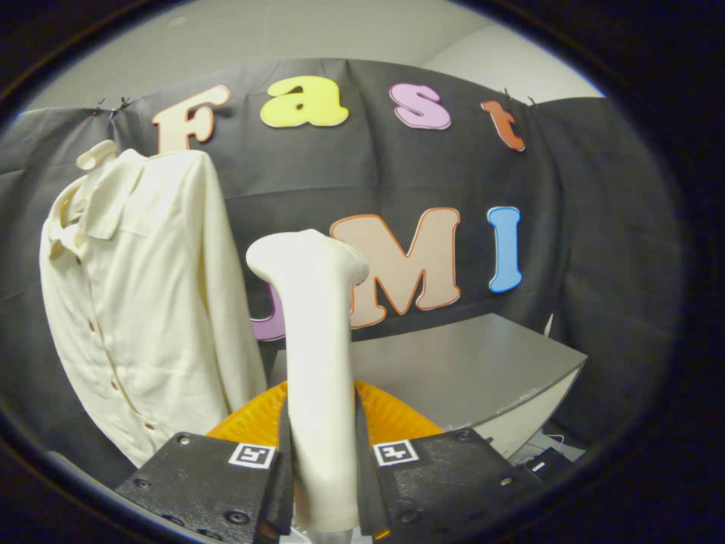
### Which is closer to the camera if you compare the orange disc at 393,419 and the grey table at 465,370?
the orange disc

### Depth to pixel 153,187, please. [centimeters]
approximately 18.4 cm

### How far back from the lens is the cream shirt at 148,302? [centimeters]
approximately 17.9 cm

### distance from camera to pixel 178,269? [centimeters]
approximately 19.1 cm

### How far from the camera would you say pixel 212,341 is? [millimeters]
approximately 213 mm

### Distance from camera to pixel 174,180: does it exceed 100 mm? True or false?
true

